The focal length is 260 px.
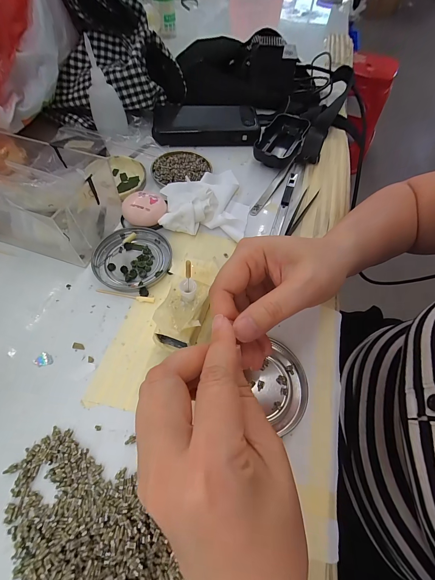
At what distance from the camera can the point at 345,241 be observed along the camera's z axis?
0.207 metres

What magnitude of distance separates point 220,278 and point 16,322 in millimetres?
197

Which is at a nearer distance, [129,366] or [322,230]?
[129,366]

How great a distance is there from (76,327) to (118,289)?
0.167 ft

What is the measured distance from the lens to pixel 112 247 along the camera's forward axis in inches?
11.15

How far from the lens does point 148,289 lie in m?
0.258

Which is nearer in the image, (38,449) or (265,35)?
(38,449)

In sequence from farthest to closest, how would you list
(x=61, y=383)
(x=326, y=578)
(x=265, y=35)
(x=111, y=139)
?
(x=265, y=35) → (x=111, y=139) → (x=61, y=383) → (x=326, y=578)

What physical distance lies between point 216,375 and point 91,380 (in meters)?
0.144

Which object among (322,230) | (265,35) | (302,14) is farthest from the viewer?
(302,14)

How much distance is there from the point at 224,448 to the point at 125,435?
13.0cm

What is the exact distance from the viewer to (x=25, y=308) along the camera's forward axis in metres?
0.244

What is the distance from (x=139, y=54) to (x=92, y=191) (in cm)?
23.8

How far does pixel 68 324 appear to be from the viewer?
23.8 cm

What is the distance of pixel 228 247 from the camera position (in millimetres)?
291

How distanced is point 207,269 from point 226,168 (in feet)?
0.639

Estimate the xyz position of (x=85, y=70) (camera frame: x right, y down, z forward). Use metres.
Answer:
(-0.183, -0.304, 0.359)

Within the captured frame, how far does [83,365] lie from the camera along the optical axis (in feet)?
0.722

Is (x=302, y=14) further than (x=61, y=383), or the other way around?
(x=302, y=14)

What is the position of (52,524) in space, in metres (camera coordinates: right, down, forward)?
(-0.106, 0.150, 0.165)

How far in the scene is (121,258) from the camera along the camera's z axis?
0.277 metres

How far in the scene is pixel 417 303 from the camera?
45.4cm

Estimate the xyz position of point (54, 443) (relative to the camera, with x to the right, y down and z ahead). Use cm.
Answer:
(-11.8, 11.1, 18.7)
